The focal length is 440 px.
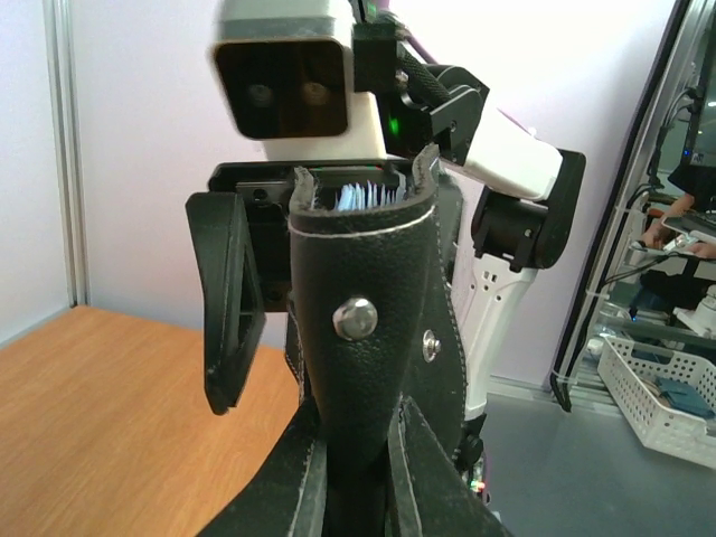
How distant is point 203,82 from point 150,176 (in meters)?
0.209

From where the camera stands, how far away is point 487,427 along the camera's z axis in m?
0.736

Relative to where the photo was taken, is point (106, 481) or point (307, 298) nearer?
point (307, 298)

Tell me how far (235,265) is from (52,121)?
2.852 ft

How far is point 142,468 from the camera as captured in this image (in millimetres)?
564

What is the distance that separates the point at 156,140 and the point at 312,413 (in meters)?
0.857

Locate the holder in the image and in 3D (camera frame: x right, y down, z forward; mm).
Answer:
(358, 323), at (1, 9, 65)

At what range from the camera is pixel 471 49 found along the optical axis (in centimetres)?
69.0

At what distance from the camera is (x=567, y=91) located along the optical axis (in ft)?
2.263

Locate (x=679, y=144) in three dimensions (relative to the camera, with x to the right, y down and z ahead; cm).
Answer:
(47.7, -17.7, 63.6)

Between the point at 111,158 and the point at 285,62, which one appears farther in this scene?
the point at 111,158

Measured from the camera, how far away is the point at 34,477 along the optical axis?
20.85 inches

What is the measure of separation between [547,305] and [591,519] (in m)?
0.355

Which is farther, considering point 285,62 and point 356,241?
point 285,62

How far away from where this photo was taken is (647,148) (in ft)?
2.204

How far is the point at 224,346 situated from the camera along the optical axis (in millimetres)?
134

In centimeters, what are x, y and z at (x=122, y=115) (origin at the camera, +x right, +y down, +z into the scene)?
(-43.0, -27.7, 80.6)

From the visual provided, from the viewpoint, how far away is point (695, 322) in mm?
1172
